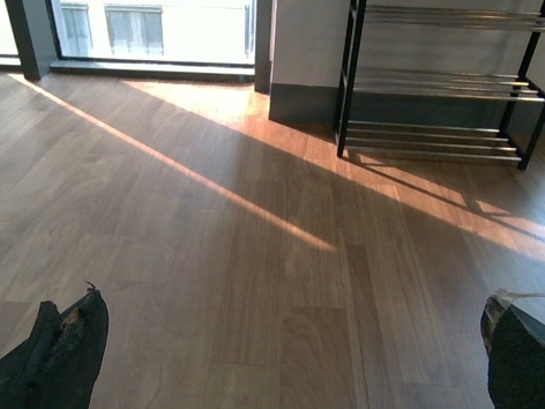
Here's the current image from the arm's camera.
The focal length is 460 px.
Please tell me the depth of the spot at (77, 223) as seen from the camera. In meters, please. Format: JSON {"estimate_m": 0.944}
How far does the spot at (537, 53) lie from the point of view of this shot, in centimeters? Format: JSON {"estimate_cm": 128.8}
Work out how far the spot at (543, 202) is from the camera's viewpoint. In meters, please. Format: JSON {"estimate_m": 1.091}
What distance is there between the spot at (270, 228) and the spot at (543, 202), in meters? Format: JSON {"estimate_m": 0.646}
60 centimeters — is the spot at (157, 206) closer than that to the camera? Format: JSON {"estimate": false}
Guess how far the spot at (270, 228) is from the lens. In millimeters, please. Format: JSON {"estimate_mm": 959}
